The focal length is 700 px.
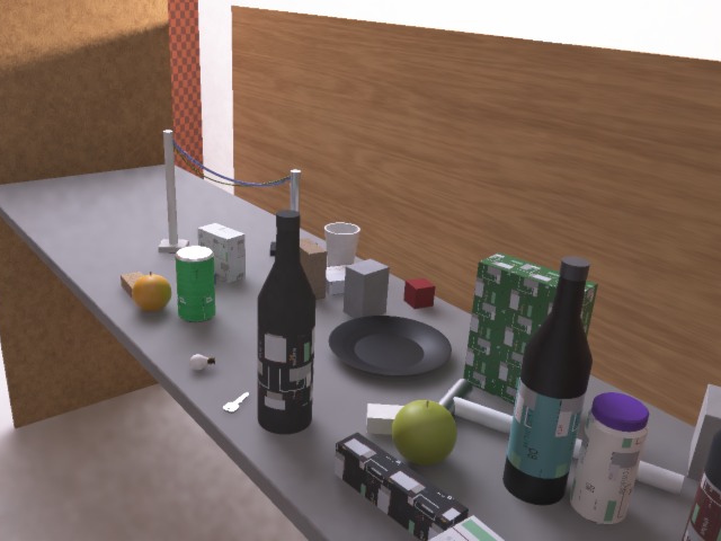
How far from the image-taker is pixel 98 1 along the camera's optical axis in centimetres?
191.6

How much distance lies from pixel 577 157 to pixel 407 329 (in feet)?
1.57

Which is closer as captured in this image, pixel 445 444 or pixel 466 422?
pixel 445 444

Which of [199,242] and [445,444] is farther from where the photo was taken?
[199,242]

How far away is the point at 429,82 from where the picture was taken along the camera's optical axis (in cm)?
159.9

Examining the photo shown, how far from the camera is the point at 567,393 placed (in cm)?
78.1

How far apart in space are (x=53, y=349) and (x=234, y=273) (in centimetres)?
108.9

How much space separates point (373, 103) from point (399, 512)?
3.927 ft

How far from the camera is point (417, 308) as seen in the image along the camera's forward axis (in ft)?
4.35

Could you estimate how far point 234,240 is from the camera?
136.3cm

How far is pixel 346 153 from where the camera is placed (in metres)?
1.89

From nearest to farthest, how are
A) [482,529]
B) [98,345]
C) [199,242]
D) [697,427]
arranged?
[482,529] → [697,427] → [199,242] → [98,345]

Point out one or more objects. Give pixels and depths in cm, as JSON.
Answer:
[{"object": "can", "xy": [195, 284], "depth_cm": 118.9}, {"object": "box", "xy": [224, 250], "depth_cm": 136.0}]

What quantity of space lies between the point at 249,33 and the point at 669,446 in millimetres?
1708

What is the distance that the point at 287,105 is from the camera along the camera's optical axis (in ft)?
6.76

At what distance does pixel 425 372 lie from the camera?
1111mm

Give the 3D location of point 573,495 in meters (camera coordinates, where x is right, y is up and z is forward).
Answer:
(0.252, -0.266, 0.830)

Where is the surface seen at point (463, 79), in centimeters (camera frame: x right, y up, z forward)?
(22.4, 41.6, 152.0)
